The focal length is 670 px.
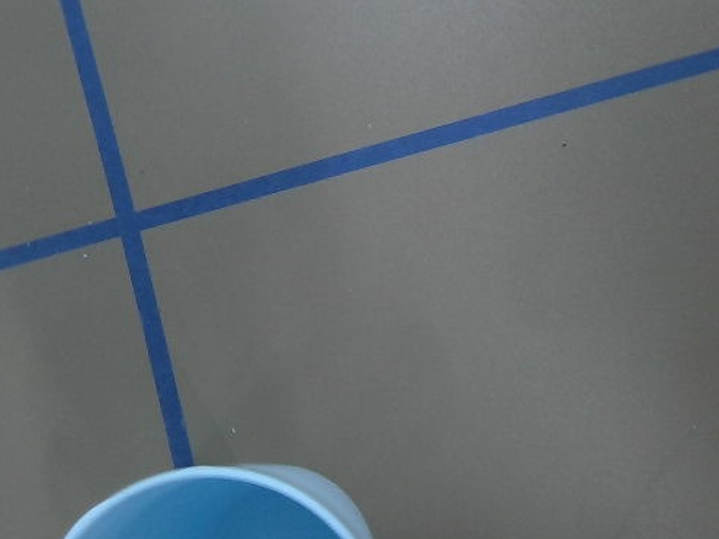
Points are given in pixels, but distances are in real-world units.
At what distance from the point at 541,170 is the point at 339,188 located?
98mm

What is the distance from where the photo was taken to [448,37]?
0.33 metres

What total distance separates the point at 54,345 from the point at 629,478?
0.28 metres

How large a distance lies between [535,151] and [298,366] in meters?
0.15

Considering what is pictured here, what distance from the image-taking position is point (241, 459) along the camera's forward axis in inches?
12.72

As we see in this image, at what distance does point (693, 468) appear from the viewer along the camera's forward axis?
0.32 m

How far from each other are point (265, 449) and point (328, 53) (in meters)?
0.20

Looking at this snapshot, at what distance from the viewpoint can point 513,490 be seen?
32.0cm

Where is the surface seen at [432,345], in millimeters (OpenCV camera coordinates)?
(35, 36, 324)

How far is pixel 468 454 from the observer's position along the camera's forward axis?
32.2 centimetres

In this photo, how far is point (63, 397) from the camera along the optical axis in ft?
1.07

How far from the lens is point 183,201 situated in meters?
0.33

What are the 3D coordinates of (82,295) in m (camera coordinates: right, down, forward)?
(-0.138, 0.013, 0.328)

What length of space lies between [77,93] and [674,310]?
0.31 meters

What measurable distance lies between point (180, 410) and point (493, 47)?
0.771 ft

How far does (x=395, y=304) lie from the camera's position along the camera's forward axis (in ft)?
1.07

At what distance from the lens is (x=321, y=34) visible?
1.091ft

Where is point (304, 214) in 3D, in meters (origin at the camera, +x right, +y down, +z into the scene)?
(-0.027, -0.027, 0.329)
